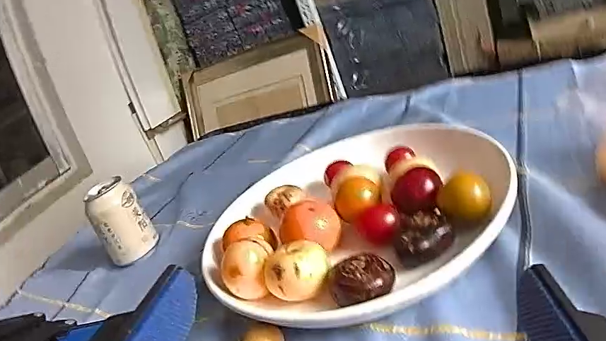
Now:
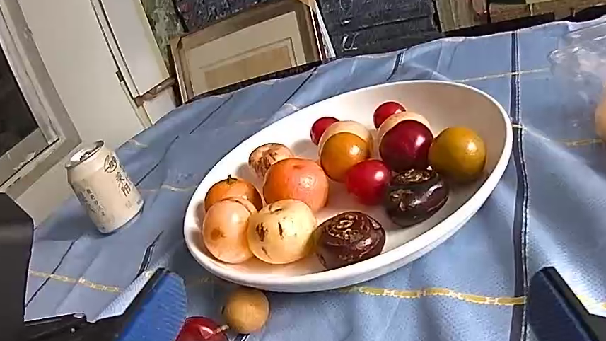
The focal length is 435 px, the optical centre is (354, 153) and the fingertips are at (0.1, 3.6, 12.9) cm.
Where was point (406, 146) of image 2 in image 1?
[416, 191]
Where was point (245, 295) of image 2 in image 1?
[262, 330]
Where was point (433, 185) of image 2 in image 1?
[440, 228]
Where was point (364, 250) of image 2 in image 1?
[375, 289]
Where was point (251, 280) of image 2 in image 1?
[267, 316]
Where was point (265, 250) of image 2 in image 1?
[281, 288]
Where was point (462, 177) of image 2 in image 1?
[468, 221]
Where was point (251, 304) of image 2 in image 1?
[267, 339]
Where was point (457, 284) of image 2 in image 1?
[462, 321]
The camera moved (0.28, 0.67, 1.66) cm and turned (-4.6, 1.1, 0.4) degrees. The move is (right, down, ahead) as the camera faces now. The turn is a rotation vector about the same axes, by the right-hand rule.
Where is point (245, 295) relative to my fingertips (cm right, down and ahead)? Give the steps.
In image 1: (262, 330)
Lens distortion: noticeable, but triangulation still works here
Corrected for the turn = (262, 330) rotated by (4.6, -1.1, -0.4) degrees = (257, 292)
Shift in x = 257 - 245 = 12 px
Pixels from centre = 257 - 354 = -97 px
Depth = (focal length * move right - pixels from centre * move ahead) / shift = (435 * 0.28 - (-97) * 1.66) / 12 = (121.8 - (-161.02)) / 12 = 282.82 / 12 = 23.6 cm
Right of the camera: about -6.3 cm
Down from the camera: about 8.2 cm
From the fingertips = (right, down, depth) - fingertips = (-6.3, 8.2, 23.6) - (0.1, 3.6, 12.9) = (-6.4, 4.6, 10.7) cm
If I closed now, would that point be between the fingertips? no
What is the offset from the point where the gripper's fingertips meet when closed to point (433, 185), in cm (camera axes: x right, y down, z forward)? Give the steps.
In image 1: (440, 228)
Lens distortion: small
Corrected for the turn = (440, 228) rotated by (4.6, -1.1, -0.4) degrees = (431, 192)
Shift in y = 192 - 185 = 7 px, too small to triangulate
Depth by eye: about 27.1 cm
Right of the camera = (x - centre x) * depth / focal length = (433 - 354) * 27.1 / 435 = 4.9 cm
Down from the camera = (y - centre y) * depth / focal length = (185 - 153) * 27.1 / 435 = 2.0 cm
From the fingertips = (right, down, depth) - fingertips = (4.9, 2.0, 27.1) - (0.1, 3.6, 12.9) = (4.8, -1.6, 14.2) cm
If I closed now, would that point be between the fingertips? no
